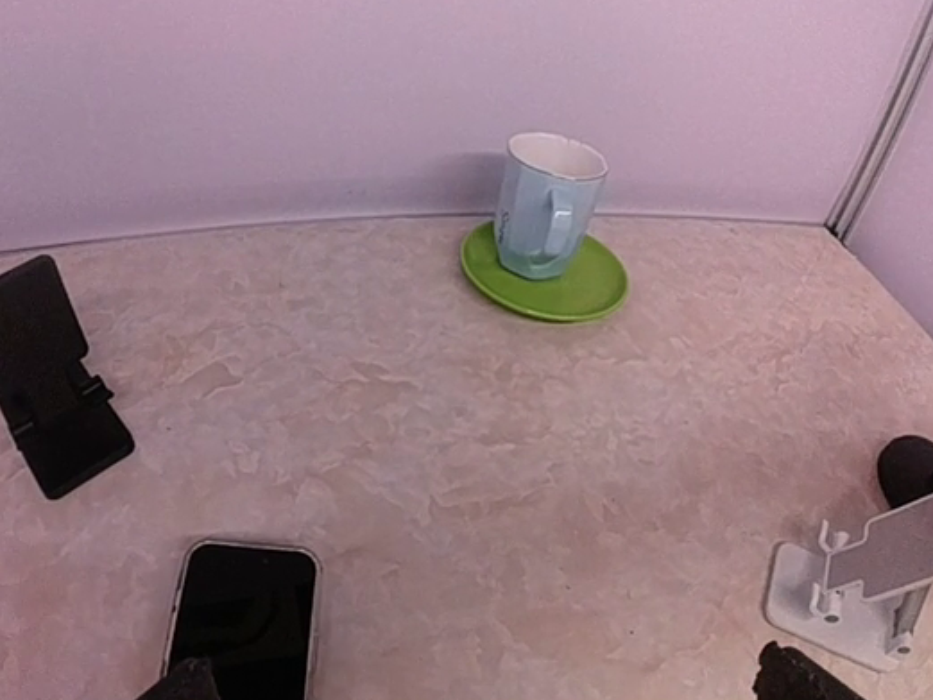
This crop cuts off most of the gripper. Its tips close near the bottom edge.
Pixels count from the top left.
### How far do the fingertips need to slide left or right to match up with the black phone stand at column 20, row 324?
A) 262 millimetres to the left B) 262 millimetres to the right
A

### How far should the end effector advance along its axis to be level with the blue mug?
A) 900 millimetres B) 202 millimetres C) 96 millimetres D) 426 millimetres
D

### How much does the wrist need to advance for the fingertips to be even with the black phone stand at column 20, row 324?
A) 101 millimetres B) 216 millimetres
B

### How far left or right should I steer the arm to line up with the blue mug?
A) 58 millimetres to the right B) 58 millimetres to the left
A

